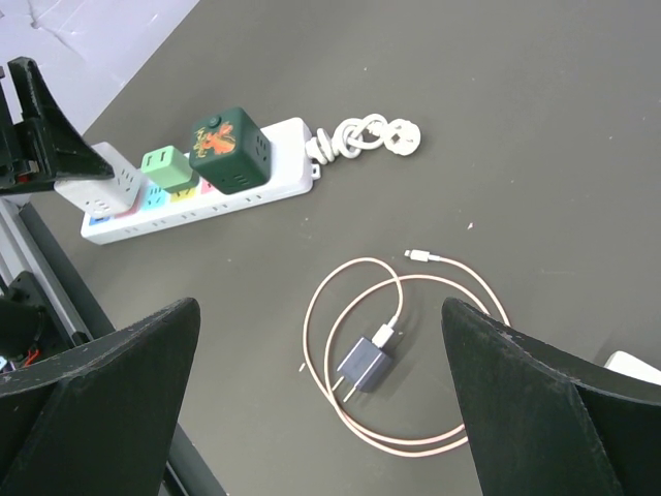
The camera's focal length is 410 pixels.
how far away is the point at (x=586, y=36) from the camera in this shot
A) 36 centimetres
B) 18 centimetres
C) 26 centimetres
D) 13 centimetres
A)
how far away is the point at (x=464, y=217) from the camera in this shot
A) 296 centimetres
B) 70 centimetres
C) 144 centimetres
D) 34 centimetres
D)
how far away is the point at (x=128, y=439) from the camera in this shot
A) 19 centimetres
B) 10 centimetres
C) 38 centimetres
B)
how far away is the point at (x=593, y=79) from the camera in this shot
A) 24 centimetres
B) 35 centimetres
B)
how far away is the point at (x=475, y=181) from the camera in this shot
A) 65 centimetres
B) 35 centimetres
B)
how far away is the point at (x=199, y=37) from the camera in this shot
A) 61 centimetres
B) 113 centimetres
A)
